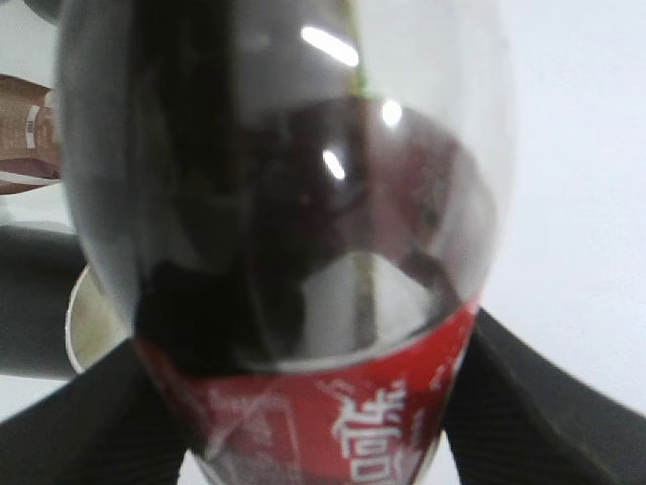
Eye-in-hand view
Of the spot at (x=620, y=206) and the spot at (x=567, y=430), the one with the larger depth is the spot at (x=620, y=206).
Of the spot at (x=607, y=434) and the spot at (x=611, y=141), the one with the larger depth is the spot at (x=611, y=141).
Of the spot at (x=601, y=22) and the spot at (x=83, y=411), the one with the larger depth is the spot at (x=601, y=22).
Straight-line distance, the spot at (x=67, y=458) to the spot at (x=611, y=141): 10 inches.
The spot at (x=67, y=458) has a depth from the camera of 2 inches.
